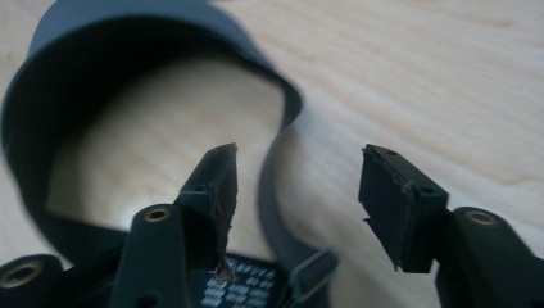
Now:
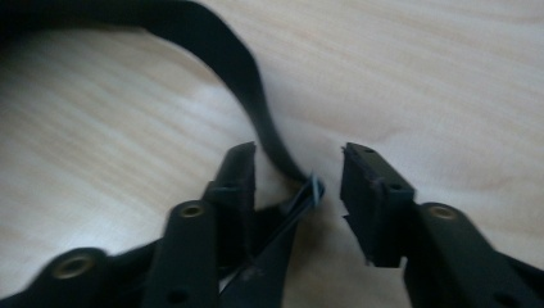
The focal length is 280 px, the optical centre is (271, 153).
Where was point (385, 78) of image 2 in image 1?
[519, 130]
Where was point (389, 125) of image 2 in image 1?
[520, 172]
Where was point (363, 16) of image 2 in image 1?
[499, 71]
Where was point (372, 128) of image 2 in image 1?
[502, 172]
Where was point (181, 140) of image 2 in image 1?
[327, 153]
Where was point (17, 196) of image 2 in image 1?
hidden
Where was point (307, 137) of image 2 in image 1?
[437, 170]
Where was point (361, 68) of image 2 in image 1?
[493, 117]
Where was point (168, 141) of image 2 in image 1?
[317, 152]
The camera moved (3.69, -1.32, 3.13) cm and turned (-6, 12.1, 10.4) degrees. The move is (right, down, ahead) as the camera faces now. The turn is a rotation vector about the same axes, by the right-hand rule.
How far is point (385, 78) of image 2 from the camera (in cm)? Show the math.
In image 1: (519, 130)
Lens distortion: small
With the camera's turn undone = (519, 130) rotated by (6, -12.1, -10.4) degrees = (424, 71)
Disparity in x = 424 − 385 = 39 px
Pixels from centre = 424 − 271 = 153 px
Depth = (focal length × move right − pixels from centre × move ahead) ÷ disparity = (280 × 3.69 − 153 × 3.13) ÷ 39 = (1033.2 − 478.89) ÷ 39 = 554.31 ÷ 39 = 14.2 cm
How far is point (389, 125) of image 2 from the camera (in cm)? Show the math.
In image 1: (520, 172)
Lens distortion: small
With the camera's turn undone = (520, 172) rotated by (6, -12.1, -10.4) degrees = (428, 108)
Disparity in x = 428 − 389 = 39 px
Pixels from centre = 428 − 271 = 157 px
Depth = (focal length × move right − pixels from centre × move ahead) ÷ disparity = (280 × 3.69 − 157 × 3.13) ÷ 39 = (1033.2 − 491.41) ÷ 39 = 541.79 ÷ 39 = 13.9 cm
